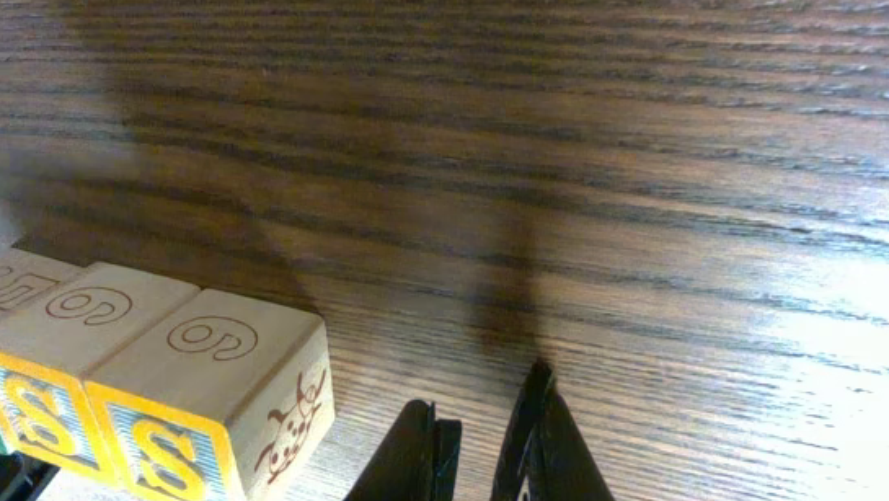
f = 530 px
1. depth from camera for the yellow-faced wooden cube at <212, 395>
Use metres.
Roughly 0.091 m
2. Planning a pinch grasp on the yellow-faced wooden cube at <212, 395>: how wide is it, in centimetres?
Roughly 4.8 cm
